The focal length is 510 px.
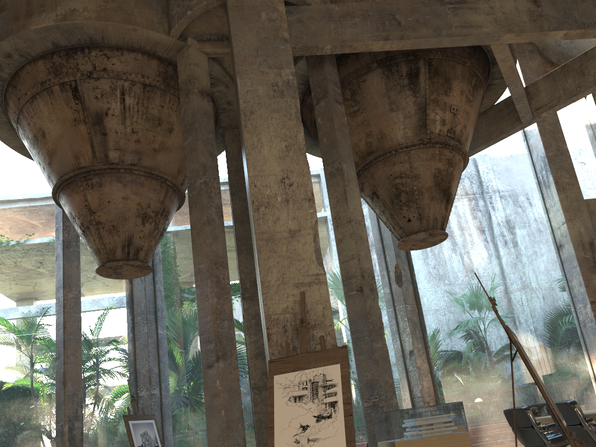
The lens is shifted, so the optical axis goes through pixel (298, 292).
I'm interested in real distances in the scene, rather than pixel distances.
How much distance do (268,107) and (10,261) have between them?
43.3 metres

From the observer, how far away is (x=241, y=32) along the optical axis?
218 inches

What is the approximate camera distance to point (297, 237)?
4.91 m

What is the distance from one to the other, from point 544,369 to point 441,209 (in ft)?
155

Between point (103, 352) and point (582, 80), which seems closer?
point (582, 80)

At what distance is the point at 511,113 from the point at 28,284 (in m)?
44.2

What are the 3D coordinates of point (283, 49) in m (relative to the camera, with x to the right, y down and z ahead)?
(-0.15, -2.61, 5.50)

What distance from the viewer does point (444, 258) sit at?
51.3 m

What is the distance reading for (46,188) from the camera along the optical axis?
23.1 metres

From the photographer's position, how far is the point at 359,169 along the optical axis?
325 inches

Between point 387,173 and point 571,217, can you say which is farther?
point 571,217

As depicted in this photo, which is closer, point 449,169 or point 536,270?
point 449,169

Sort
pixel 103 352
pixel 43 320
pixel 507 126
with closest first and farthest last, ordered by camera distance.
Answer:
pixel 507 126, pixel 43 320, pixel 103 352

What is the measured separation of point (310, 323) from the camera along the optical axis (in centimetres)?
431

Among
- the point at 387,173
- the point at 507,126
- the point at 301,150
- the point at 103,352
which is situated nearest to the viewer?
the point at 301,150

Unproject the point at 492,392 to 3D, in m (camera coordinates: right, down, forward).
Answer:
(16.38, 8.43, 43.17)

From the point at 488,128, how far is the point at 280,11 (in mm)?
5478

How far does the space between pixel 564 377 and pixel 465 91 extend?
41884mm

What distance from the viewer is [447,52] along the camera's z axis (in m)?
7.60

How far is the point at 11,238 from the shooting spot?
4400 centimetres

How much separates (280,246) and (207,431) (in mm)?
2450

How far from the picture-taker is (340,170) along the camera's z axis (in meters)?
6.77

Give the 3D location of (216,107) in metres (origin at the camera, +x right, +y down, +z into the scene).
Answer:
(-1.37, -3.09, 8.56)
